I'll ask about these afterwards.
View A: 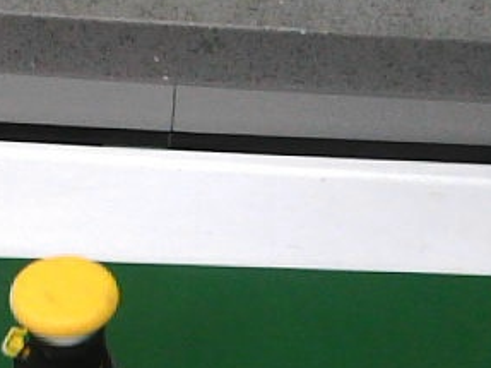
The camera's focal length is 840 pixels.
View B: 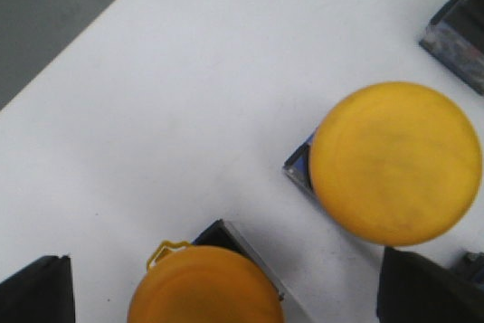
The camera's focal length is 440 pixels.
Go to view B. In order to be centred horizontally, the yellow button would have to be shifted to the left.
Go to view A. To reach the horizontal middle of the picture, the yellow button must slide right.
